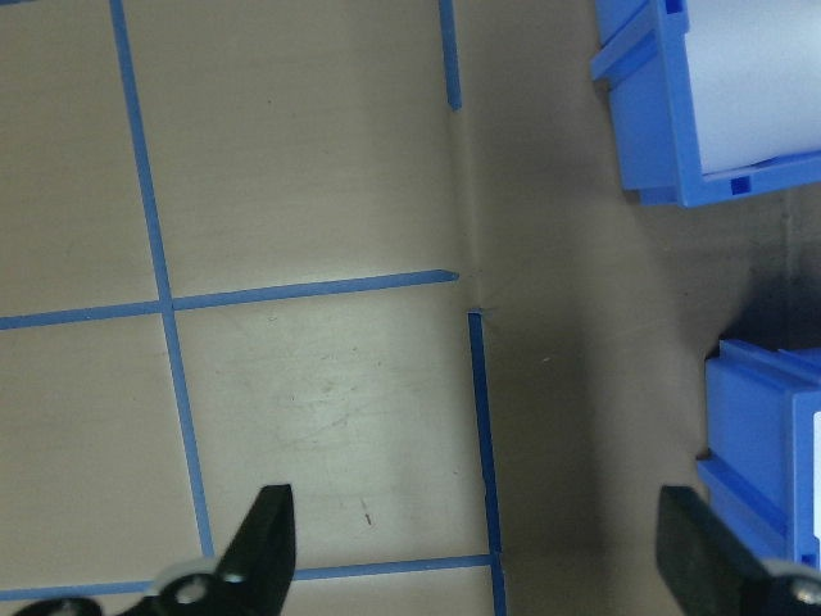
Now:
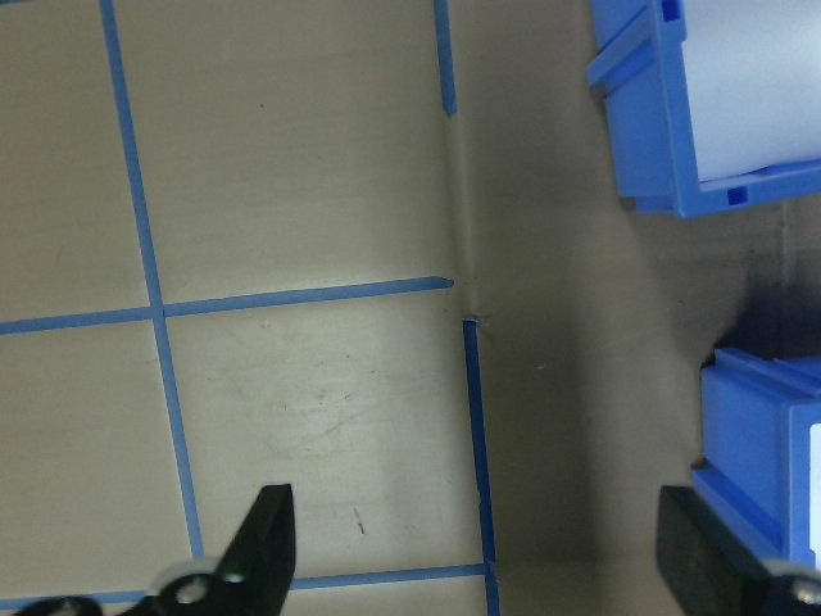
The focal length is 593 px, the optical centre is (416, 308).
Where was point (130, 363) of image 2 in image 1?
[140, 357]
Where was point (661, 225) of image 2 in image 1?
[665, 217]
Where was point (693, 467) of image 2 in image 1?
[697, 458]
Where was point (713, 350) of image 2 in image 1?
[718, 342]
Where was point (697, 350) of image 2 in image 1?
[701, 342]
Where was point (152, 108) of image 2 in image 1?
[160, 104]
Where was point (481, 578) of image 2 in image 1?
[487, 568]
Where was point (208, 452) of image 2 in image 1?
[217, 444]
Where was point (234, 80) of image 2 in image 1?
[241, 76]
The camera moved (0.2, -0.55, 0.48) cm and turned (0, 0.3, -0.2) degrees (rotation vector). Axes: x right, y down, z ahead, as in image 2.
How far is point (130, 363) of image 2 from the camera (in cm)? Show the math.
In image 1: (140, 357)
Lens distortion: small
With the camera's turn undone = (140, 357) rotated by (0, -0.3, 0.2) degrees = (136, 356)
Parallax in y = 356 - 363 = -7 px, too small to triangulate
Depth by eye: about 47.2 cm
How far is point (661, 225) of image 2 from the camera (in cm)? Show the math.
In image 1: (665, 217)
Lens distortion: small
With the camera's turn undone = (665, 217) rotated by (0, -0.3, 0.2) degrees = (662, 218)
Parallax in y = 218 - 225 = -7 px, too small to triangulate
Depth by eye: about 44.3 cm
